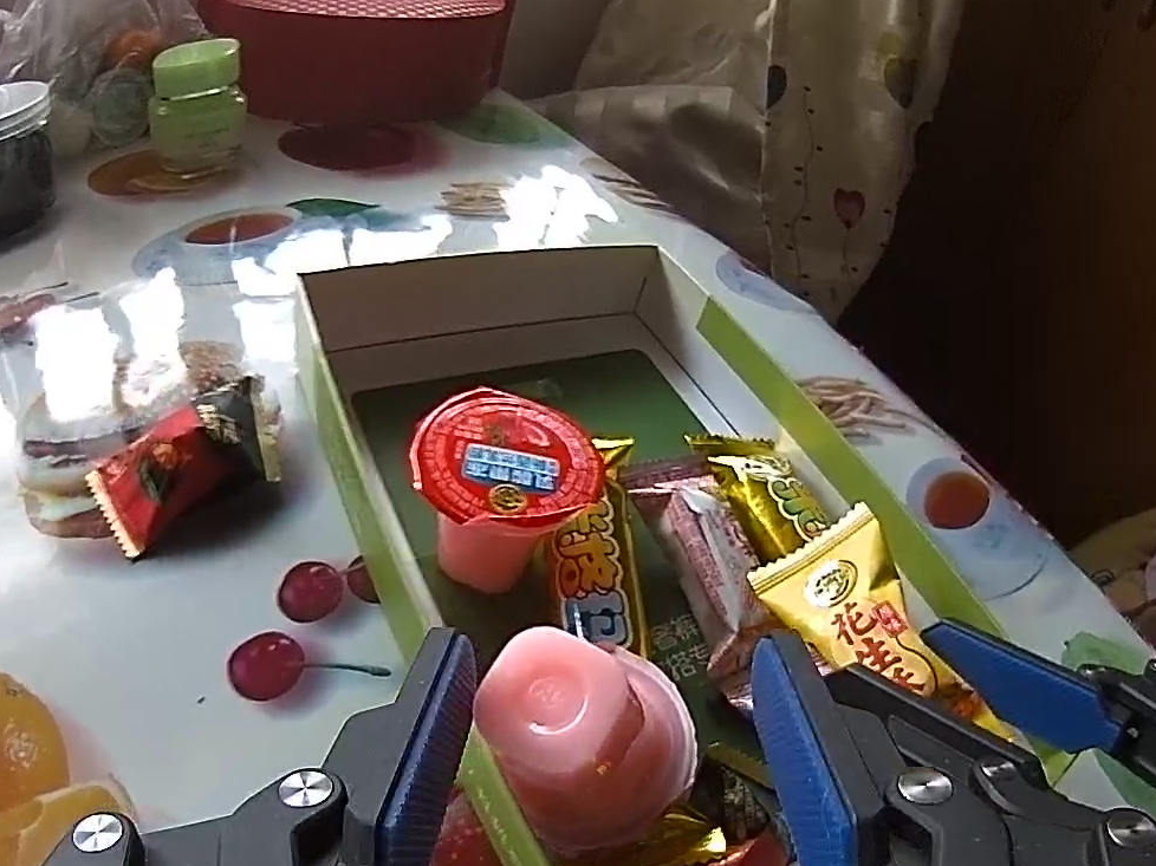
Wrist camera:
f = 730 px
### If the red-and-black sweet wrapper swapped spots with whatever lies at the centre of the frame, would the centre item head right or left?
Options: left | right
left

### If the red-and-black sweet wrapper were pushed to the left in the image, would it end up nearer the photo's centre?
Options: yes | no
no

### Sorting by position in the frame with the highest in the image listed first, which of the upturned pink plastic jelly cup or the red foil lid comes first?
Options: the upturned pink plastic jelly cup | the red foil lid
the red foil lid

